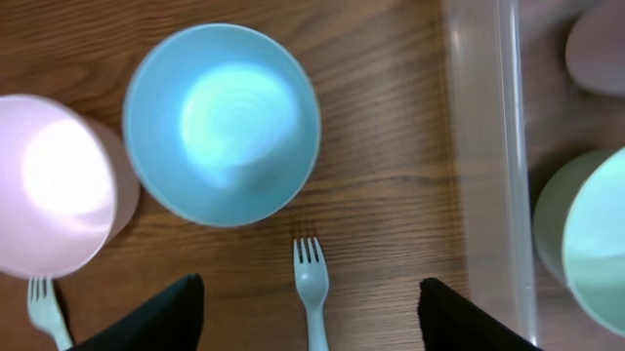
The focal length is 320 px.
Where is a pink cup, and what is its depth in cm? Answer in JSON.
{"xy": [68, 178], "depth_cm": 25.0}
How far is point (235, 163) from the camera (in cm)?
23.8
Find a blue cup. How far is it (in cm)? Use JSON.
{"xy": [222, 120], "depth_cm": 23.4}
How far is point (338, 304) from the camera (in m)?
0.247
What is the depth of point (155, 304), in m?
0.072
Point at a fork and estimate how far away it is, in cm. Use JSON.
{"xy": [309, 261], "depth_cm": 24.1}
